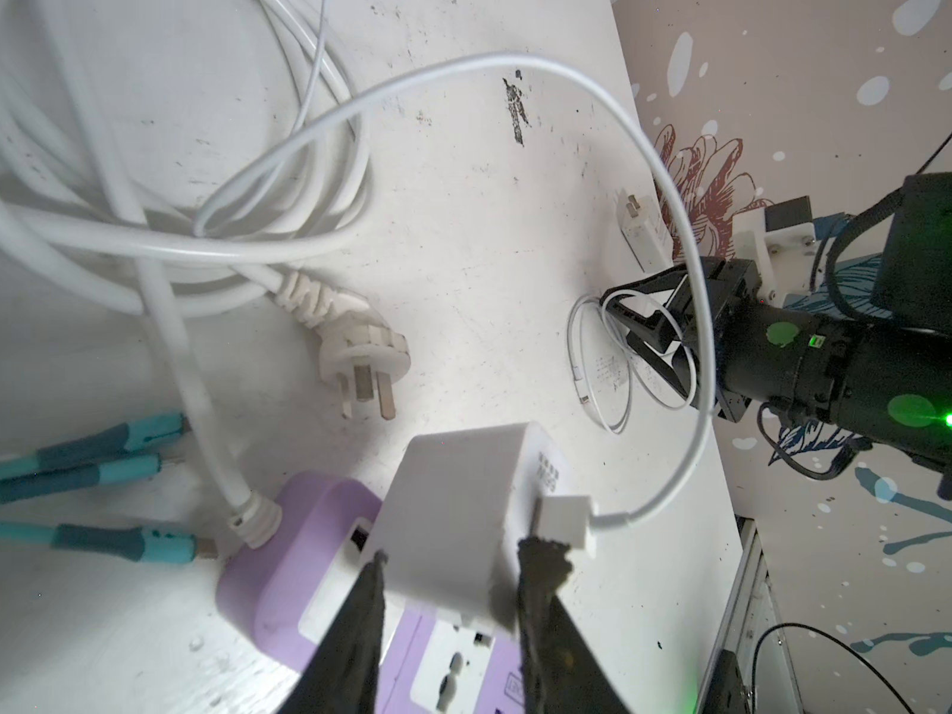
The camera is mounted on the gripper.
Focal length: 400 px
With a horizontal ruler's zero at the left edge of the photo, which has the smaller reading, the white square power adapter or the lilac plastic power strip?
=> The lilac plastic power strip.
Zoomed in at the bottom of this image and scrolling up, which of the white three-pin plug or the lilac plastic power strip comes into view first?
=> The lilac plastic power strip.
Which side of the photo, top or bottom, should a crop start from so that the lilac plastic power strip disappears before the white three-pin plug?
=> Bottom.
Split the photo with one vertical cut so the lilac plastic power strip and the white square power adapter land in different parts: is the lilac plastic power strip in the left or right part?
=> Left.
